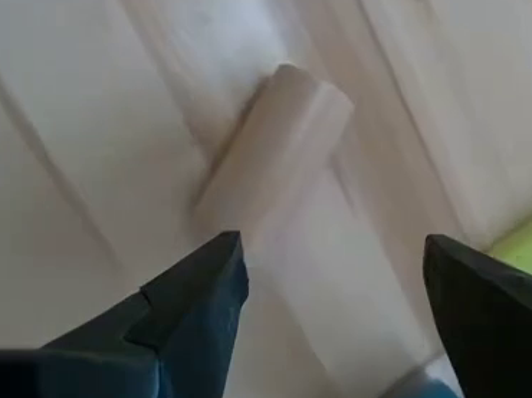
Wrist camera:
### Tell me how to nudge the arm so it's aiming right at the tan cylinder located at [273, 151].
0.7 inches left, 0.3 inches up.

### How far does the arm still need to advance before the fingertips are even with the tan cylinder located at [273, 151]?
2.0 inches.

